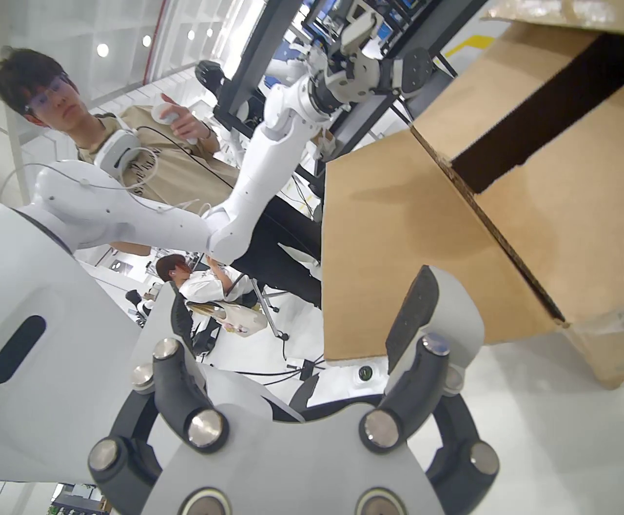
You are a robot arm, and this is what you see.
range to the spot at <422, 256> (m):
0.170
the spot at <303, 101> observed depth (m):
0.371
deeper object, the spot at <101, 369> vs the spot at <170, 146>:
spot at <170, 146>
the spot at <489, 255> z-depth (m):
0.143
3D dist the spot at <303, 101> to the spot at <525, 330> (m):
0.406
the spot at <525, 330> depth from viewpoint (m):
0.113
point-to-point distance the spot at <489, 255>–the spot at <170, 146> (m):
0.889
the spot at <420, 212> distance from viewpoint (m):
0.197
